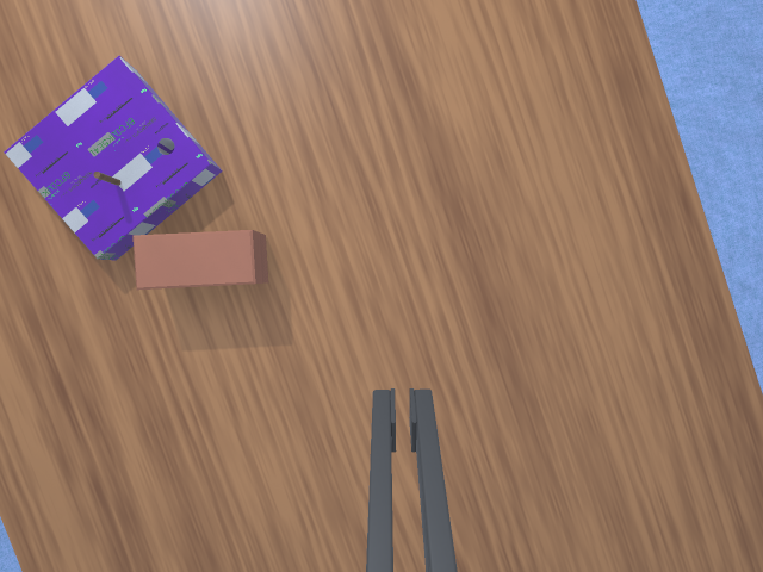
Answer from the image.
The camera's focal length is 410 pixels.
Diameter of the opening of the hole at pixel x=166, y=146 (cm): 1
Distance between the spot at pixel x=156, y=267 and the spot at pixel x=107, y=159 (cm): 9
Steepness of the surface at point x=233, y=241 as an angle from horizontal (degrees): 0
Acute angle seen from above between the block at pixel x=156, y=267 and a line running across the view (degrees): 3
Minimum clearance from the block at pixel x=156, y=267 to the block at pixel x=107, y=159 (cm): 1
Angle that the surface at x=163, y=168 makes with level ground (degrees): 0
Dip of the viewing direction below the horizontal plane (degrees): 88
